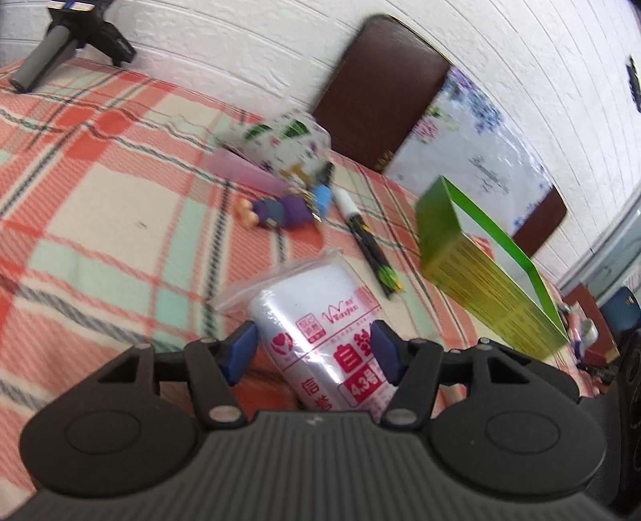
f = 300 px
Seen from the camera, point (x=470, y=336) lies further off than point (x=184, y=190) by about 7.9 cm.
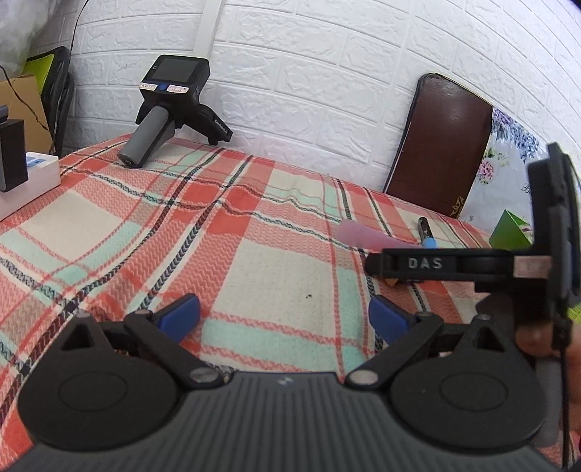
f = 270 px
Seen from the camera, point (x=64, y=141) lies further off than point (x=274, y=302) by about 29.5 cm.
